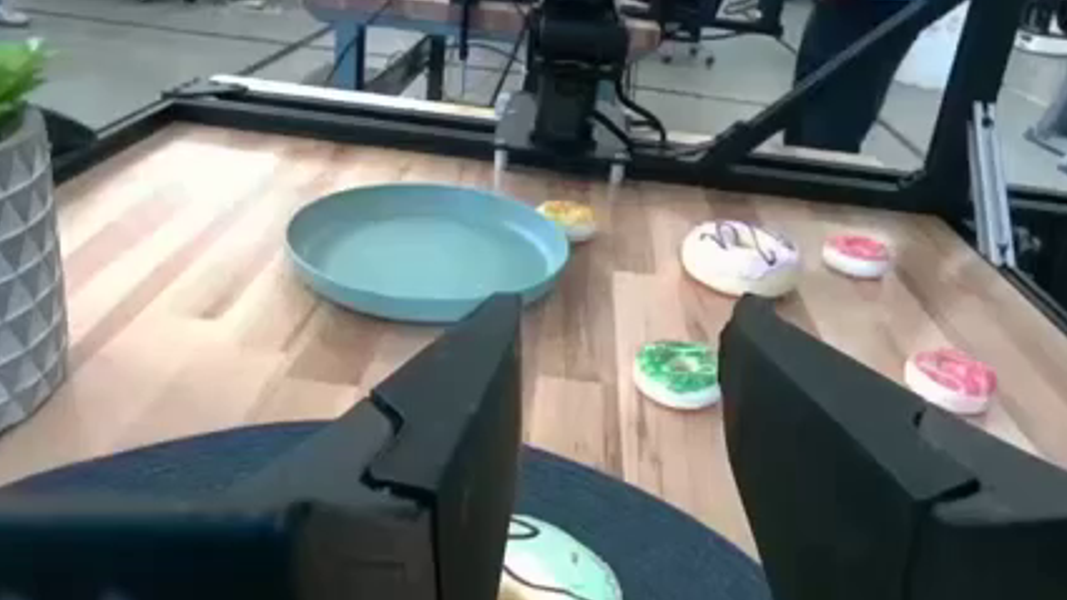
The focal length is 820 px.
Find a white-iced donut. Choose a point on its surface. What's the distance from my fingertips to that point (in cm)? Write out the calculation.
Where the fingertips would meet: at (636, 340), depth ≈ 11.0 cm
White-iced donut: at (741, 262), depth ≈ 57.4 cm
Ahead = object depth - fingertip depth = 57.4 - 11.0 = 46.4 cm
Right of the fingertips ≈ 11.7 cm
Down from the fingertips ≈ 2.6 cm
Straight-line distance = sqrt(ahead^2 + right^2 + down^2) = sqrt(46.4^2 + 11.7^2 + 2.6^2) = 47.9 cm
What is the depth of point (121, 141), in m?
0.684
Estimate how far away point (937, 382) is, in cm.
45.6
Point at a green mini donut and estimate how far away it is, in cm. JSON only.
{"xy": [674, 365], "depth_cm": 44.6}
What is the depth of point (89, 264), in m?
0.497
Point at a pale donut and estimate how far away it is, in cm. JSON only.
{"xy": [558, 581], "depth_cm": 27.0}
